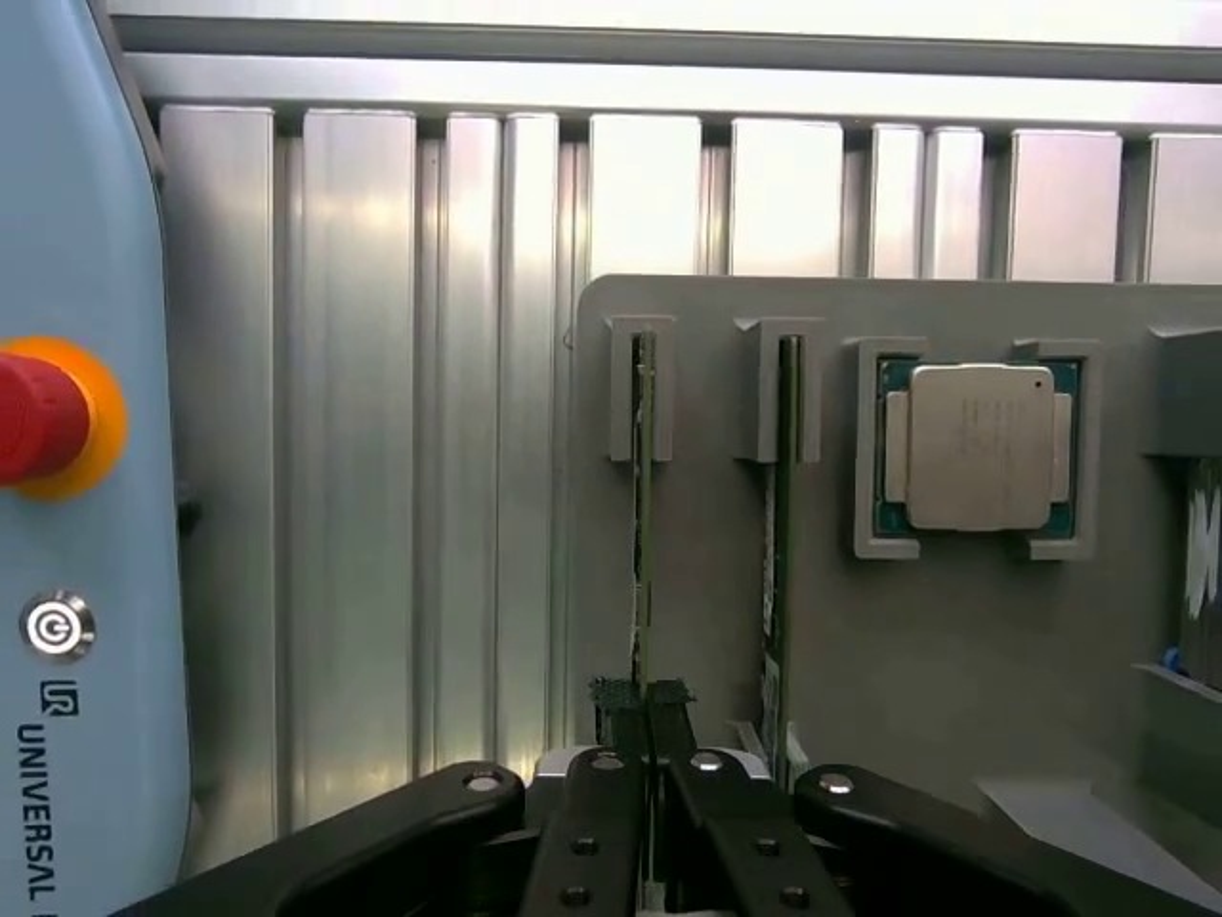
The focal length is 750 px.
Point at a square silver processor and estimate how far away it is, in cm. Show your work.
Pixel: (978, 446)
Endpoints: (978, 530), (983, 364)
Span in pixels = sqrt((983 - 978)^2 + (530 - 364)^2) = 166 px
Physical span: about 4.3 cm
Depth = focal length * physical span / span in pixels = 750 * 4.3 / 166 = 19.4 cm
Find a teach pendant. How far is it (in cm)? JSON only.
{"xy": [67, 478], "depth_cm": 17.2}
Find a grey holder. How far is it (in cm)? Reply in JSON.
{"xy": [917, 650], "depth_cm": 21.0}
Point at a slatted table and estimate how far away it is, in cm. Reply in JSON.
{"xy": [380, 478], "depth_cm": 21.4}
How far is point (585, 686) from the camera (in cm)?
21.6
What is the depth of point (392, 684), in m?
0.22
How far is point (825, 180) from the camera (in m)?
0.21
